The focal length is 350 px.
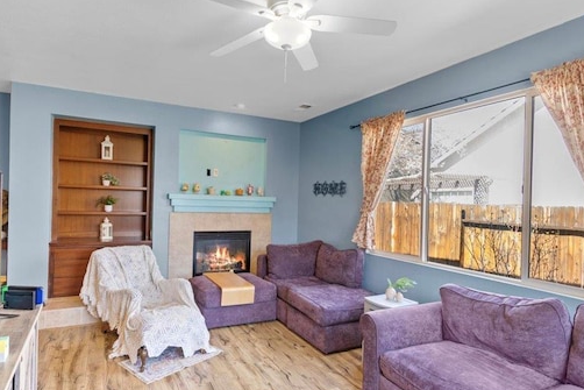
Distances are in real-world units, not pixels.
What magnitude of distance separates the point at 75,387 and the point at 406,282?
281cm

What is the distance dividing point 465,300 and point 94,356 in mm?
3080

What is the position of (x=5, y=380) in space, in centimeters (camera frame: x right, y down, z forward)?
(-103, 67, 118)

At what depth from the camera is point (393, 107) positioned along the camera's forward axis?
12.5 ft

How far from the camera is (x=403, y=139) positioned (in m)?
3.81

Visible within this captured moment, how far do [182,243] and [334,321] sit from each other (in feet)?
7.70

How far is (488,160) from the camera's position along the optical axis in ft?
9.97

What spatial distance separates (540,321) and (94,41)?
3.64 m

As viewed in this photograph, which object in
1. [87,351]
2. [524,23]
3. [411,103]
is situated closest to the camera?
[524,23]

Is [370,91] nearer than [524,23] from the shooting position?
No

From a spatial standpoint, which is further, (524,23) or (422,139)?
(422,139)

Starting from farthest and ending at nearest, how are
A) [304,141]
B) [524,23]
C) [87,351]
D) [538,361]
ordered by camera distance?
[304,141] > [87,351] > [524,23] > [538,361]

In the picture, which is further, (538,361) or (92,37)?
(92,37)

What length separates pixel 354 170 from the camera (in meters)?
4.38

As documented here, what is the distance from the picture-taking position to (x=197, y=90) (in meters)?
3.92

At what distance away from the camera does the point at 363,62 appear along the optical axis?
311cm

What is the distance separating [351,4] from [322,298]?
2537 mm

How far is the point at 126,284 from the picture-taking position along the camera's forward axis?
3.48 meters

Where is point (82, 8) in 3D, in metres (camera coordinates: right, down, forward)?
(-1.38, -1.21, 2.24)

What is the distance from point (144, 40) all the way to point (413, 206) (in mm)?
2903

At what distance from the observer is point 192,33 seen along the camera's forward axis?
2583 millimetres

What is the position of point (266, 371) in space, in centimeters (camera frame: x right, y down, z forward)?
(-21, 147, 283)

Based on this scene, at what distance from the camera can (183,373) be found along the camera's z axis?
272cm
